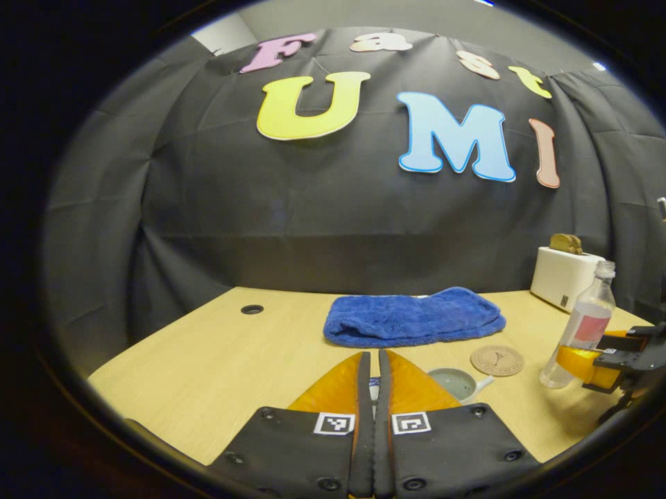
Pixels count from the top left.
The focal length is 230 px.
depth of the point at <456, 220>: 55.7cm.
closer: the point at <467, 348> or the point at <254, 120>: The point at <467, 348>.
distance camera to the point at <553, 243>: 39.7cm.
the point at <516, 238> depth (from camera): 52.0cm.
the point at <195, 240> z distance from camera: 63.6cm.
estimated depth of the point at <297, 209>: 61.4cm.
